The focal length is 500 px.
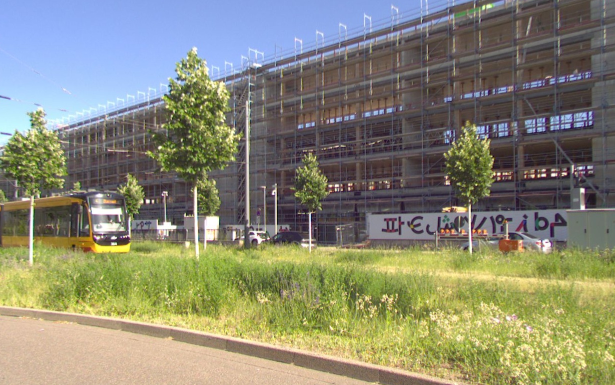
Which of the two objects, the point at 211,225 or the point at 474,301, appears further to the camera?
the point at 211,225

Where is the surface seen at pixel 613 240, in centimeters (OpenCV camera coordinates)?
(1274, 195, 2085)

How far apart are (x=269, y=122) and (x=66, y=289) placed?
170 feet

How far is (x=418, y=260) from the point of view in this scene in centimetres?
2168

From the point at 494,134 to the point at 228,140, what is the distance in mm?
36423

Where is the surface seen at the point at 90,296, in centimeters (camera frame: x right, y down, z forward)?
(-377, 175, 856)

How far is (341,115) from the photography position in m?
59.8

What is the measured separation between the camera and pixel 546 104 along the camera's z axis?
43122mm

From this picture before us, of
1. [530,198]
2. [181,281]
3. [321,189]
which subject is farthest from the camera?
[530,198]

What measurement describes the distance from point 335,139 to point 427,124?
47.0 feet

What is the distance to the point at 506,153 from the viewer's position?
45.1 m

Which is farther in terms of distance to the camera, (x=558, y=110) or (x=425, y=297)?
(x=558, y=110)

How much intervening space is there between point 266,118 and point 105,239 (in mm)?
37942

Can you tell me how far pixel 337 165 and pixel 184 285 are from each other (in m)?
43.3

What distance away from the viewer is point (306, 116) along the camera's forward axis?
63017 mm

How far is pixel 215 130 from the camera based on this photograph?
1179cm

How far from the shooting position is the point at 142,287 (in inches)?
379

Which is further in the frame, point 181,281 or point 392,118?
point 392,118

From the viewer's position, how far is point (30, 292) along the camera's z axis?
9.48 m

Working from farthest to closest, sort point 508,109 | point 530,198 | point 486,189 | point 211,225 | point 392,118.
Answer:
point 211,225
point 392,118
point 508,109
point 530,198
point 486,189

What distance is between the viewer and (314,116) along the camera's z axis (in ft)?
206

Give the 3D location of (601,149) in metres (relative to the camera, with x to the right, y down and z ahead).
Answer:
(21.91, -3.07, 37.65)

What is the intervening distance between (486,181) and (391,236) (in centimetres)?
1856
